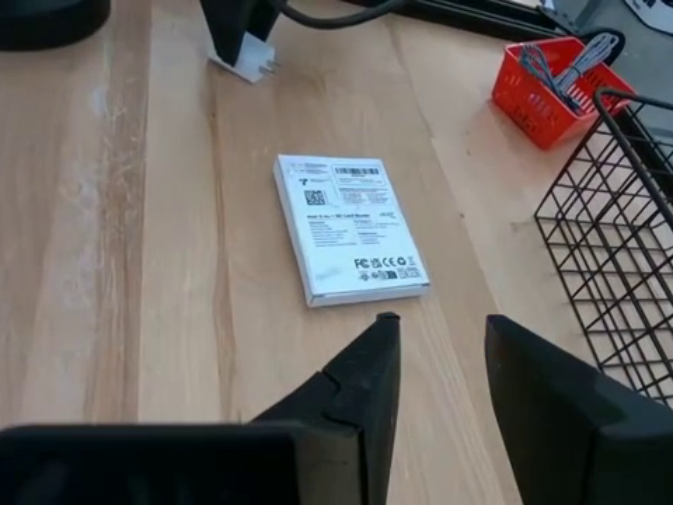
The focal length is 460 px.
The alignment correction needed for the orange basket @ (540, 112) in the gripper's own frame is 137 mm right and 26 mm up.
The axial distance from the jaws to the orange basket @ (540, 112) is 396 mm.
